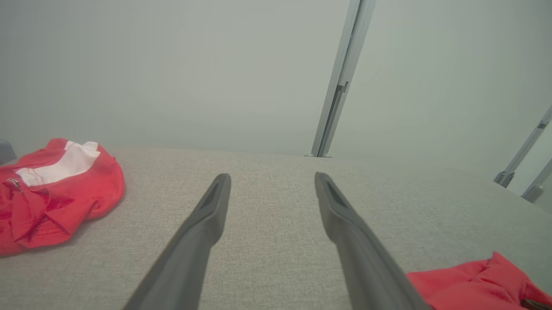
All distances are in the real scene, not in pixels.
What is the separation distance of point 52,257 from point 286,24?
2.103 feet

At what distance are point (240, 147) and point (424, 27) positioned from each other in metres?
0.69

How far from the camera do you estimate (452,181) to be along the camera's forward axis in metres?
0.47

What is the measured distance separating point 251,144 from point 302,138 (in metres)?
0.18

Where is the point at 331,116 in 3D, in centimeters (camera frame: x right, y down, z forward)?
(19.7, -11.8, 74.5)

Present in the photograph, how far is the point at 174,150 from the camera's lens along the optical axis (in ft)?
1.32

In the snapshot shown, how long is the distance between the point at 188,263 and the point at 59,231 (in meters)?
0.22

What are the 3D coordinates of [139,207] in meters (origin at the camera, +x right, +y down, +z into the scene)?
(-0.158, 0.067, 0.247)

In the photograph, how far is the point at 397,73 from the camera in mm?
698

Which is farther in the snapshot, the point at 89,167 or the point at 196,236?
the point at 89,167

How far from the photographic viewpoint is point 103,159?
267 millimetres

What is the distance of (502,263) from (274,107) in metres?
0.59

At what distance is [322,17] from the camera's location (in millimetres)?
587

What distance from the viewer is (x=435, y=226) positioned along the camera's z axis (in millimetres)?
296

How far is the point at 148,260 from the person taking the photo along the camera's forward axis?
19.2 centimetres

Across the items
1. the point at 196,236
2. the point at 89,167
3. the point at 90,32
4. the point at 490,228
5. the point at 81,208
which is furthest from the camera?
the point at 90,32

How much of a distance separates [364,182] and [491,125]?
85.3 cm

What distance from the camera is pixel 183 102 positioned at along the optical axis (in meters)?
0.63

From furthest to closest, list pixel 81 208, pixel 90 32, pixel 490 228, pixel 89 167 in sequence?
pixel 90 32 > pixel 490 228 > pixel 89 167 > pixel 81 208

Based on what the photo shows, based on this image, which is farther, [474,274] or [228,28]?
[228,28]

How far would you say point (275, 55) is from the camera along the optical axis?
61.3cm

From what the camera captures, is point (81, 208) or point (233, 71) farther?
point (233, 71)

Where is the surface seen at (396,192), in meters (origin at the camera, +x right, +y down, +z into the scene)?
(0.209, 0.072, 0.367)
